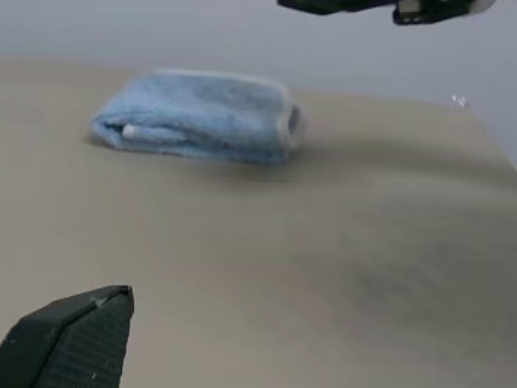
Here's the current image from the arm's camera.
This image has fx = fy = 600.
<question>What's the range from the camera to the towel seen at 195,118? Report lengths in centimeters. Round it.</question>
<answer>The distance between the lens and the towel seen at 195,118 is 45 centimeters.</answer>
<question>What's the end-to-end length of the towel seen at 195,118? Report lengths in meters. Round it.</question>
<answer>The length of the towel seen at 195,118 is about 0.16 meters.</answer>
